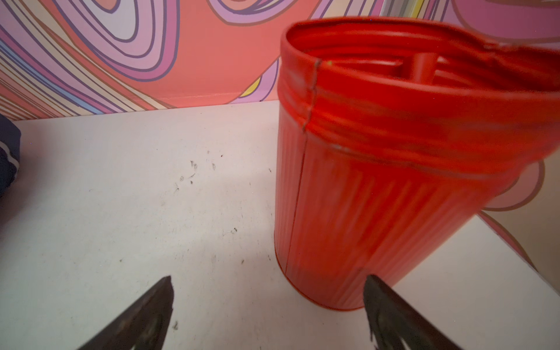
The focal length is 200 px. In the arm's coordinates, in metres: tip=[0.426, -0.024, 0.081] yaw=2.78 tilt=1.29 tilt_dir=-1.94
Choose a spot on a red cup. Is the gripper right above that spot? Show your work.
Red cup: pixel (421, 110)
Where the gripper would land: (272, 325)
Error right in the image ~ 0.038 m
Error up in the image ~ 0.015 m
Image right, in the arm's axes = (cos(yaw), sin(yaw)) = (cos(2.78), sin(2.78)) = (-0.935, 0.354)
Image up, in the arm's axes = (-sin(yaw), cos(yaw)) = (-0.354, -0.935)
Move = error right * image right + error up * image up = 0.038 * (-0.935, 0.354) + 0.015 * (-0.354, -0.935) = (-0.041, -0.001) m
Goal = tip + move = (0.426, -0.024) + (-0.041, -0.001) = (0.385, -0.025) m
Distance to move = sqrt((-0.041)**2 + (-0.001)**2) = 0.041 m
Lined up (within 0.02 m)? 0.041 >= 0.02, so no
